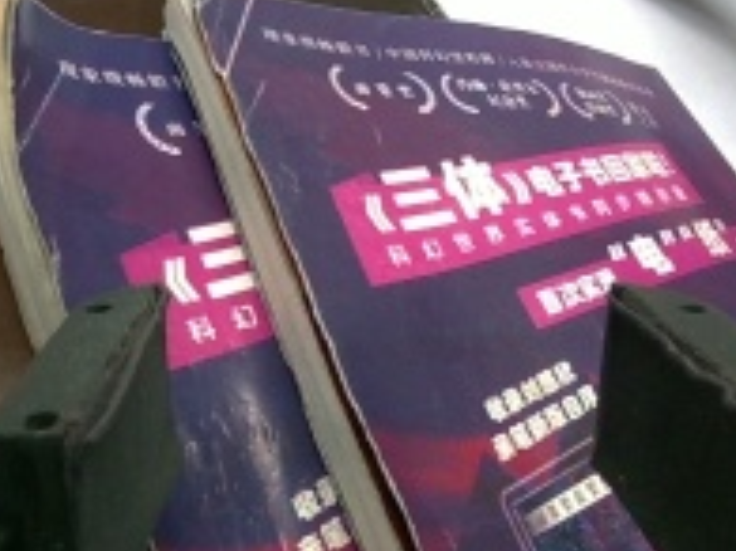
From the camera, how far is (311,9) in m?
0.203

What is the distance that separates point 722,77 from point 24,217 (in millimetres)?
293

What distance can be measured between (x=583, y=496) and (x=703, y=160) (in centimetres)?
14.8

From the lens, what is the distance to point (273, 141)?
167mm

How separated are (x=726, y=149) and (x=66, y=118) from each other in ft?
0.787

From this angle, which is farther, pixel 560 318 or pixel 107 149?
pixel 560 318

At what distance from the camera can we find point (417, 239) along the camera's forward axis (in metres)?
0.172

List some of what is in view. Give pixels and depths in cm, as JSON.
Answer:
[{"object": "top purple book", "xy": [541, 228], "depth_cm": 19.5}]

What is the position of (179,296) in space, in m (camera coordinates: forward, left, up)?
(0.148, 0.035, -0.004)

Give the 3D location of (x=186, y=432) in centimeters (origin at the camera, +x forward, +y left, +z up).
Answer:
(13.3, 3.0, -2.6)

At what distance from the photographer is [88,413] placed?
0.070 m

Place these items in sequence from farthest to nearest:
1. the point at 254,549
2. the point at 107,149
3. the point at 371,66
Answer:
1. the point at 371,66
2. the point at 107,149
3. the point at 254,549

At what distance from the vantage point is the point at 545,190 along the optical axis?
204 mm

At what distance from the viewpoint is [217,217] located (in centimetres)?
16.4

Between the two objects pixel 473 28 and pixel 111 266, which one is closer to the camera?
pixel 111 266

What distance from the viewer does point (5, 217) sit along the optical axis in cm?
14.5

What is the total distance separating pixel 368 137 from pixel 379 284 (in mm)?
41

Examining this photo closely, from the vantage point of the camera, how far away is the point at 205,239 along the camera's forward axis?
0.521 feet
